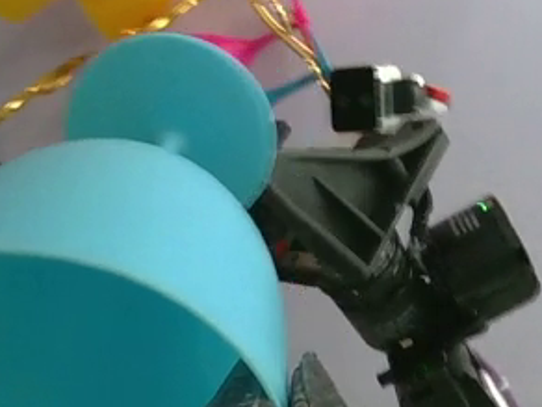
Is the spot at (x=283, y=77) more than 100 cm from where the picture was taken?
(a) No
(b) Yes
(a) No
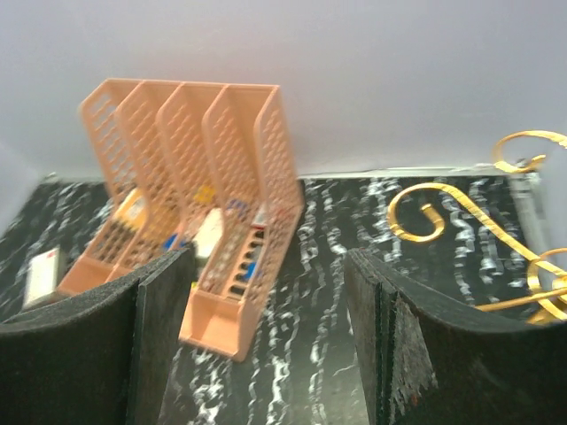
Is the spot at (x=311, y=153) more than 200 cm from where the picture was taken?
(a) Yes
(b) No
(b) No
